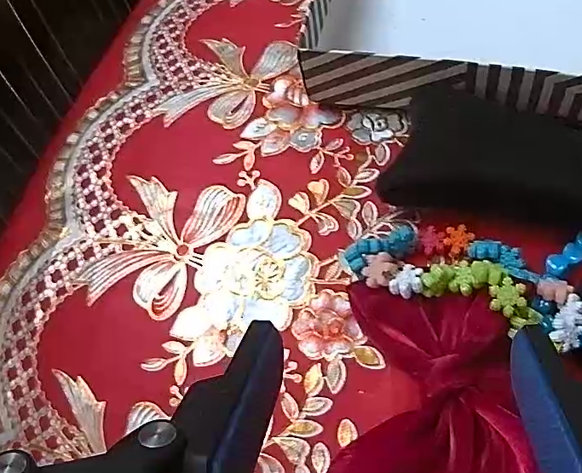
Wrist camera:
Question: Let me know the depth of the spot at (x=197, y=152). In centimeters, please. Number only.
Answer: 26.0

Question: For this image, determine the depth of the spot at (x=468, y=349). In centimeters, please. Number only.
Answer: 16.6

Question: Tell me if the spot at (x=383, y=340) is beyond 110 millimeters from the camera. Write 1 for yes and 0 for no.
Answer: 1

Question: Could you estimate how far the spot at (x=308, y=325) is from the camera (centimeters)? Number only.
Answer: 20.4

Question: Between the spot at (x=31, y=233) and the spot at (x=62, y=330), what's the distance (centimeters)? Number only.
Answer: 6.4

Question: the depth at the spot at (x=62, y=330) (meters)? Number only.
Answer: 0.227

